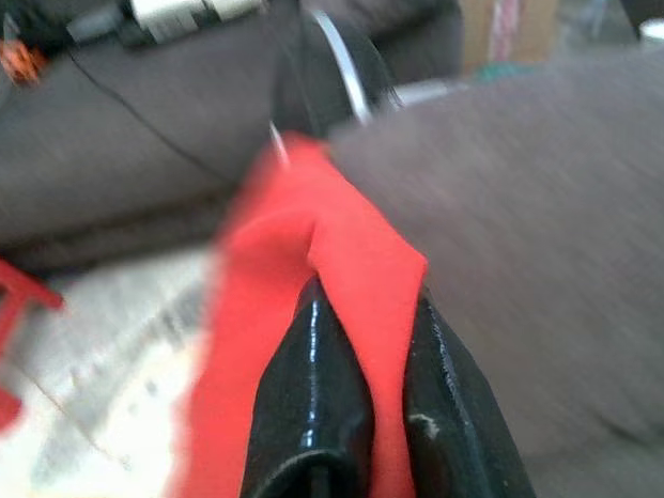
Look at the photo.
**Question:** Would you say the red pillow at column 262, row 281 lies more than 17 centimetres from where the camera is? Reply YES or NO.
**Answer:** NO

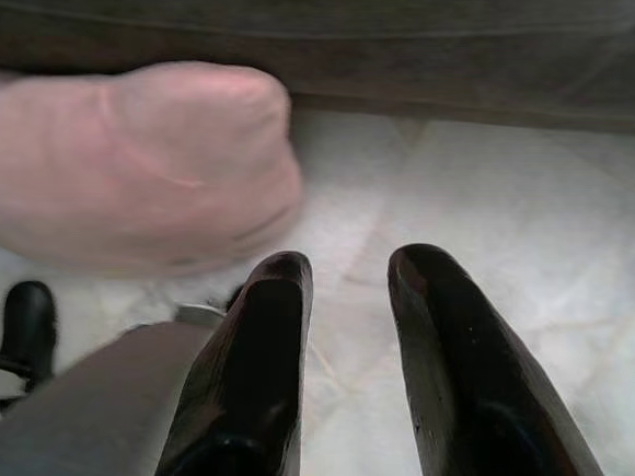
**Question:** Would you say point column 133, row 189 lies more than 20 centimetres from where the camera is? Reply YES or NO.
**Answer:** YES

